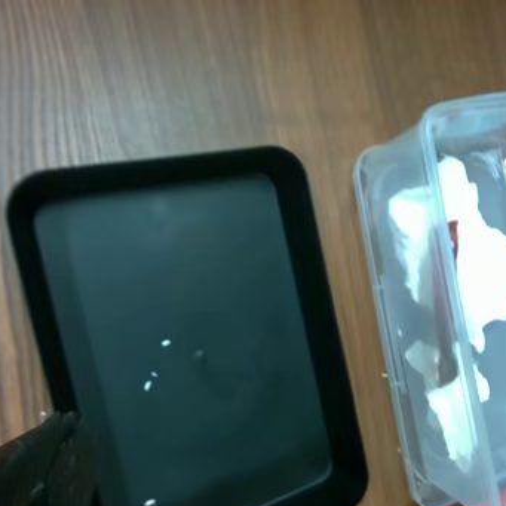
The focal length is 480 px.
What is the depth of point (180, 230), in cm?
34.4
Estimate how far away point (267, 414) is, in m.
0.367
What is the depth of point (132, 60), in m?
0.338
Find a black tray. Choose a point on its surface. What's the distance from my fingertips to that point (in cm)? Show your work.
Where the fingertips would meet: pixel (322, 438), depth ≈ 9.5 cm
Black tray: pixel (169, 257), depth ≈ 34.0 cm
Ahead = object depth − fingertip depth = 34.0 − 9.5 = 24.5 cm
Right of the fingertips ≈ -11.0 cm
Down from the fingertips ≈ -4.1 cm
Total distance = √(ahead² + right² + down²) = √(24.5² + (-11.0)² + (-4.1)²) = 27.2 cm
